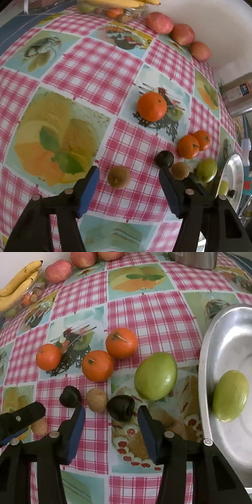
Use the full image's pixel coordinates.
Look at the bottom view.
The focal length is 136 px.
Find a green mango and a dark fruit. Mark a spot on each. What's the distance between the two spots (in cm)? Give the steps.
Green mango: pixel (155, 376), depth ≈ 11.3 cm
Dark fruit: pixel (121, 408), depth ≈ 12.7 cm
Difference in the image plane ≈ 4.2 cm
Depth difference = 12.7 - 11.3 = 1.4 cm
Straight-line distance = √(difference in the image plane² + depth difference²) = √(4.2² + 1.4²) = 4.4 cm
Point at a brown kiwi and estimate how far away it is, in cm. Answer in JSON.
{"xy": [97, 400], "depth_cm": 13.6}
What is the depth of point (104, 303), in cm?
20.8
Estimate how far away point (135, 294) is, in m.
0.194
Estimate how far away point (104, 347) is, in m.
0.180
